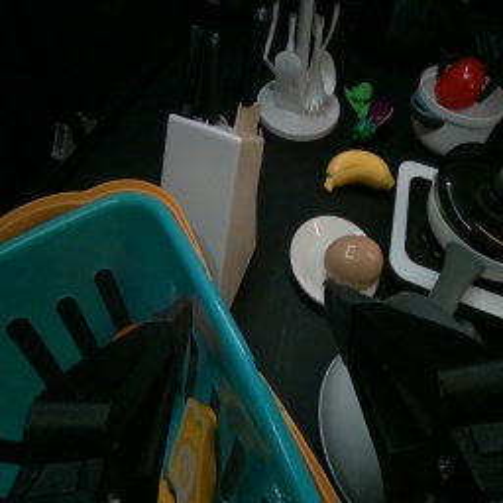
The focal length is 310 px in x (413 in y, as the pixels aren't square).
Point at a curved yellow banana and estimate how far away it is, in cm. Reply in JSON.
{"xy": [368, 167], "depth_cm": 42.2}
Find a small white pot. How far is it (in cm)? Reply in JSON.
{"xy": [439, 128], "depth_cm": 45.6}
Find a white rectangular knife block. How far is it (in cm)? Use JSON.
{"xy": [213, 171], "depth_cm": 26.7}
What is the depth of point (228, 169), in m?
0.26
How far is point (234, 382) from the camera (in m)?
0.17
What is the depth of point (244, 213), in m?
0.30
